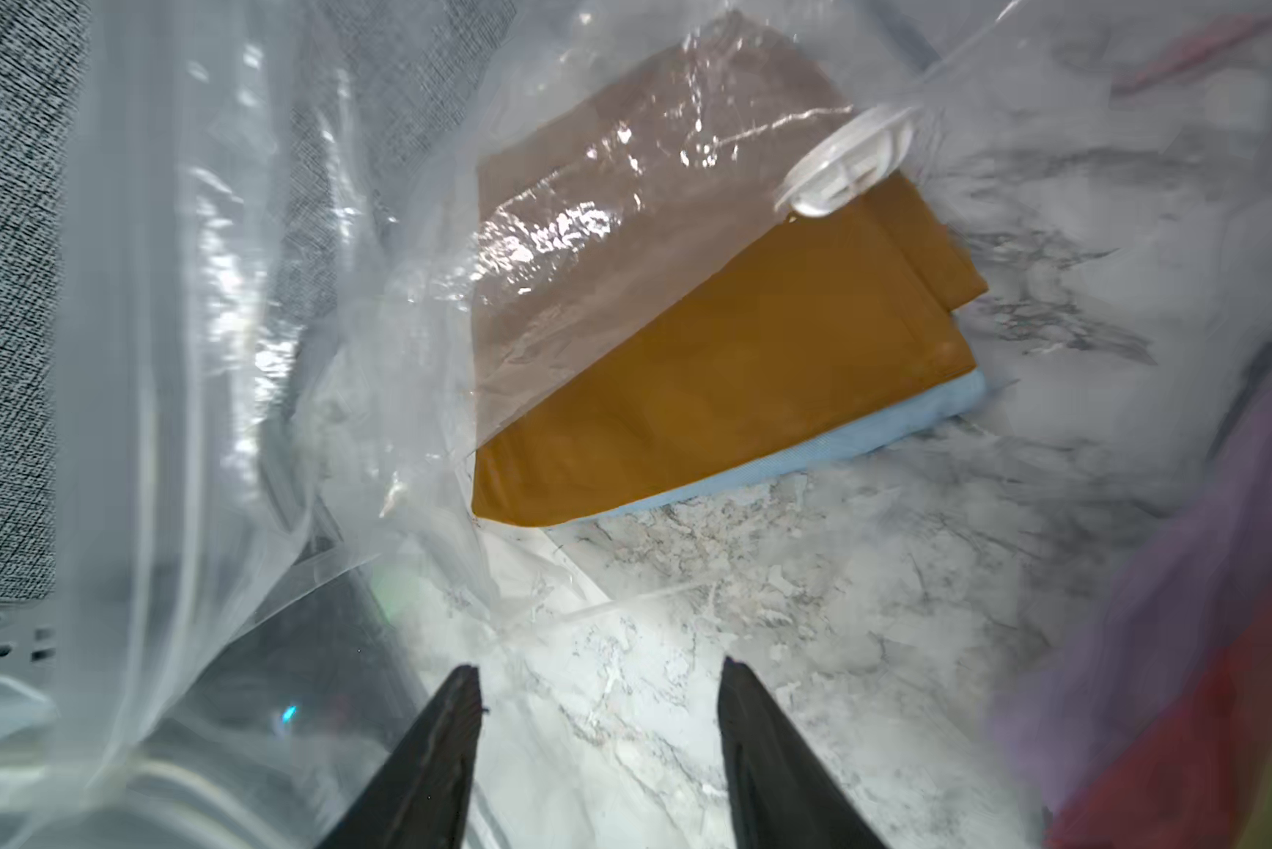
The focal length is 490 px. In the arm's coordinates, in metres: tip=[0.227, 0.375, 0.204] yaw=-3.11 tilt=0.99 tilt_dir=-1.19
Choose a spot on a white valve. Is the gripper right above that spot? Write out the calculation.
White valve: at (847, 167)
Going straight down, the gripper lands at: (774, 680)
Error right in the picture ≈ 0.069 m
Error up in the picture ≈ 0.148 m
Picture right, in the arm's axes = (cos(yaw), sin(yaw)) = (cos(-3.11), sin(-3.11)) = (-1.000, -0.032)
Picture up, in the arm's axes = (-sin(yaw), cos(yaw)) = (0.032, -1.000)
Move = error right × picture right + error up × picture up = 0.069 × (-1.000, -0.032) + 0.148 × (0.032, -1.000) = (-0.064, -0.150) m
New position = tip + move = (0.227, 0.375) + (-0.064, -0.150) = (0.163, 0.225) m
Distance to move = √((-0.064)² + (-0.150)²) = 0.163 m
Lined up (within 0.02 m)? 0.163 ≥ 0.02, so no
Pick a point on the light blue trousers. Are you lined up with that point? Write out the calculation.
Light blue trousers: at (928, 413)
Going straight down, the gripper lands at: (774, 680)
Error right in the picture ≈ 0.092 m
Error up in the picture ≈ 0.110 m
Picture right, in the arm's axes = (cos(yaw), sin(yaw)) = (cos(-3.11), sin(-3.11)) = (-1.000, -0.032)
Picture up, in the arm's axes = (-sin(yaw), cos(yaw)) = (0.032, -1.000)
Move = error right × picture right + error up × picture up = 0.092 × (-1.000, -0.032) + 0.110 × (0.032, -1.000) = (-0.088, -0.113) m
New position = tip + move = (0.227, 0.375) + (-0.088, -0.113) = (0.139, 0.262) m
Distance to move = √((-0.088)² + (-0.113)²) = 0.143 m
Lined up (within 0.02 m)? 0.143 ≥ 0.02, so no
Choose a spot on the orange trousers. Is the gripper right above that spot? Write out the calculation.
Orange trousers: at (715, 387)
Going straight down, the gripper lands at: (774, 680)
Error right in the picture ≈ -0.005 m
Error up in the picture ≈ 0.134 m
Picture right, in the arm's axes = (cos(yaw), sin(yaw)) = (cos(-3.11), sin(-3.11)) = (-1.000, -0.032)
Picture up, in the arm's axes = (-sin(yaw), cos(yaw)) = (0.032, -1.000)
Move = error right × picture right + error up × picture up = -0.005 × (-1.000, -0.032) + 0.134 × (0.032, -1.000) = (0.009, -0.134) m
New position = tip + move = (0.227, 0.375) + (0.009, -0.134) = (0.236, 0.241) m
Distance to move = √(0.009² + (-0.134)²) = 0.134 m
Lined up (within 0.02 m)? 0.134 ≥ 0.02, so no
